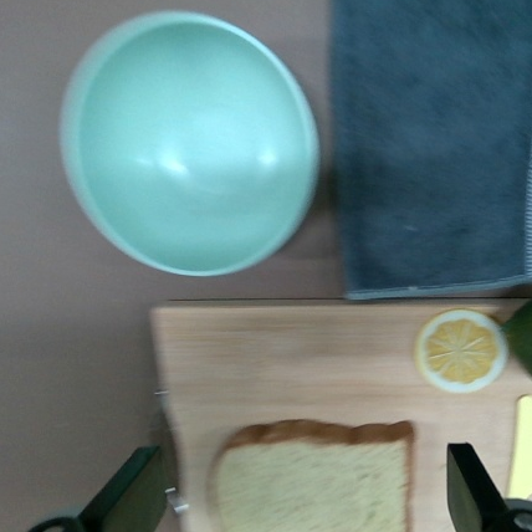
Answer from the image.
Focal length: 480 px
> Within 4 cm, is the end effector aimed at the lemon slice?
No
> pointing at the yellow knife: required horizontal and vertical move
Right 14.5 cm and down 9.8 cm
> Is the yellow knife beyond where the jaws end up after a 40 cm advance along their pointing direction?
No
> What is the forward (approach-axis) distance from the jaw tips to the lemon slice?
~14.7 cm
